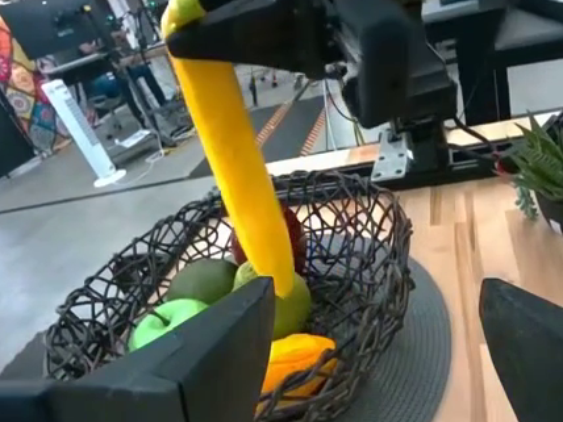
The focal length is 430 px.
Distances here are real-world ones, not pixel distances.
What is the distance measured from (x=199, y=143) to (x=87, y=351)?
3.58 meters

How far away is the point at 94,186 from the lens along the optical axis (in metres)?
3.80

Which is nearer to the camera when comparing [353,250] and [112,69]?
[353,250]

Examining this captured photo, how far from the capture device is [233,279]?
0.43 m

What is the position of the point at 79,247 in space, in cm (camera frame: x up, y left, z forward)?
(-23.4, 125.3, 286.1)

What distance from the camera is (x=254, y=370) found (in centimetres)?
9.0

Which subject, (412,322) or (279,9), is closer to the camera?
(279,9)

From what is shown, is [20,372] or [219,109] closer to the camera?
[219,109]

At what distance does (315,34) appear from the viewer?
0.21 m

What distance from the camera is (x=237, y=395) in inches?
3.17

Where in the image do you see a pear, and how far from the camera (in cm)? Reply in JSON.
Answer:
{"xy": [290, 306], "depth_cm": 36.5}

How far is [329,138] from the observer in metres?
3.00

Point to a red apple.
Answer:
(293,230)

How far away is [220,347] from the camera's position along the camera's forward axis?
7.2cm

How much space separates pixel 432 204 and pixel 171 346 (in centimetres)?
49.7

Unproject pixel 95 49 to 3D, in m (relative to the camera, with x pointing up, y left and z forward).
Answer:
(1.333, 1.514, 3.767)

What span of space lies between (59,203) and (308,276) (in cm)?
373.7

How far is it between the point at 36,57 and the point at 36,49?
0.06 m

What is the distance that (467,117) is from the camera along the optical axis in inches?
35.67
